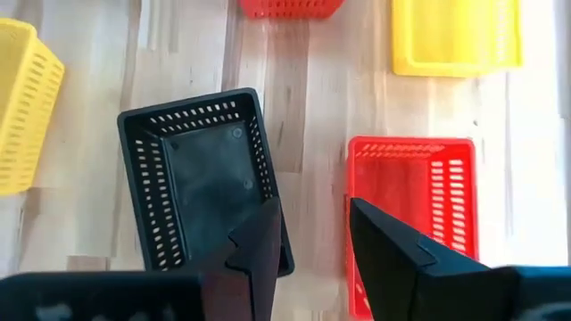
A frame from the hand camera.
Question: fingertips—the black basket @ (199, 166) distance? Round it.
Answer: It's 20 cm.

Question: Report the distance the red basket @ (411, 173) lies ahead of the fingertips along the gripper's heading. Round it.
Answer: Something like 19 cm.

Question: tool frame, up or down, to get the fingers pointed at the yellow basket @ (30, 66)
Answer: In the gripper's frame, pointing straight at the yellow basket @ (30, 66) requires the gripper to move up.

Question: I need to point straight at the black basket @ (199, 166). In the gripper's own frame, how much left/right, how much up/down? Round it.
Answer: To line the gripper up with the black basket @ (199, 166) in its own frame, it should move 10 cm to the left and 5 cm down.

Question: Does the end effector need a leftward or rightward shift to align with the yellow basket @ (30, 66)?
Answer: That's left.

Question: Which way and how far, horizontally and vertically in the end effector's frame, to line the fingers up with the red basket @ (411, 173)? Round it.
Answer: Aligning the claw with the red basket @ (411, 173) in the gripper's frame takes 12 cm to the right and 6 cm down.

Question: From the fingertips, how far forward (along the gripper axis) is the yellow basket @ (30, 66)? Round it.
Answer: I'd say 16 cm.

